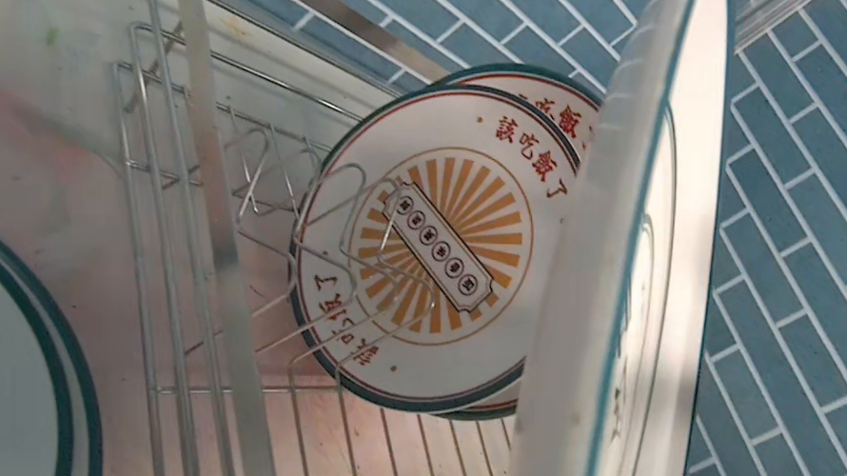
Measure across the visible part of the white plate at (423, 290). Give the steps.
Actual size ≈ 17.8 cm
Opposite edges: (377, 402), (473, 87)
Size in pixels = √((473 - 377)² + (402 - 87)²) = 329 px
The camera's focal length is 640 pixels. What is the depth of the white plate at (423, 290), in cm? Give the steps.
Depth = focal length · actual size / size in pixels = 640 · 17.8 / 329 = 34.6 cm
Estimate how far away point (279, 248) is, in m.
0.397
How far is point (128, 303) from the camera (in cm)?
30.5
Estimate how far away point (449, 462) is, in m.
0.431
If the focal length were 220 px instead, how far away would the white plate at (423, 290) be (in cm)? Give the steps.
Depth = focal length · actual size / size in pixels = 220 · 17.8 / 329 = 11.9 cm
